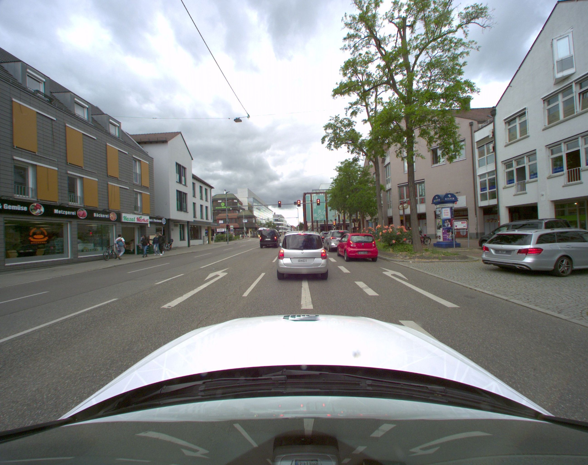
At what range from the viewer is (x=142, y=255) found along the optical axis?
18266 millimetres

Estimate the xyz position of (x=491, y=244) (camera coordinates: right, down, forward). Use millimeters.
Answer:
(7056, 483, 8038)

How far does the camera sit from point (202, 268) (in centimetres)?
921

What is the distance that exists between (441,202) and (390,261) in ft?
31.0

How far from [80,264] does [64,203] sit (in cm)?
365

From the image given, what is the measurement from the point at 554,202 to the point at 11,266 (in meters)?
34.6

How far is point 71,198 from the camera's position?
46.6ft

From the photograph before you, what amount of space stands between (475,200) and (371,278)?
912 inches

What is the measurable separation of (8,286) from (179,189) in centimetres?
1937

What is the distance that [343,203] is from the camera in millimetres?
25029

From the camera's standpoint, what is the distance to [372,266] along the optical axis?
9.52m

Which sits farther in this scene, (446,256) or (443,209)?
(443,209)

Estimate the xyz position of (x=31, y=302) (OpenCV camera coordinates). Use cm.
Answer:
(-634, 167, 523)

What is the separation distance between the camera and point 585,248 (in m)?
7.07

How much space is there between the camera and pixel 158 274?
8.31 metres

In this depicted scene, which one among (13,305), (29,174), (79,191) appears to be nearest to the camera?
(13,305)

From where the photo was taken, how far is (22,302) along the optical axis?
5.30 metres

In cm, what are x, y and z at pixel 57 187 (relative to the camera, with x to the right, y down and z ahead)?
(-1370, -243, 1254)

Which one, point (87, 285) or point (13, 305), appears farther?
point (87, 285)

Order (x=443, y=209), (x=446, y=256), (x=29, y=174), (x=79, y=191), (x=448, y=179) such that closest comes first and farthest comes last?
(x=446, y=256) < (x=29, y=174) < (x=79, y=191) < (x=443, y=209) < (x=448, y=179)

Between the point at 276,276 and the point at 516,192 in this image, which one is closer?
the point at 276,276

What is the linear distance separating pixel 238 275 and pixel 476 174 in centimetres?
2662

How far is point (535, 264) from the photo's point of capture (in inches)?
270
